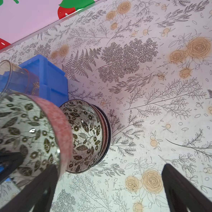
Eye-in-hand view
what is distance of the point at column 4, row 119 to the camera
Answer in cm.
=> 18.1 centimetres
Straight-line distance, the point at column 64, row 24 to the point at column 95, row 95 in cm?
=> 28.3 centimetres
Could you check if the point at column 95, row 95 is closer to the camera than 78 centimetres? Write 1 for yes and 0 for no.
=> 1
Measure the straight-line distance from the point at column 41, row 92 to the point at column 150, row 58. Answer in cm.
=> 25.1 centimetres
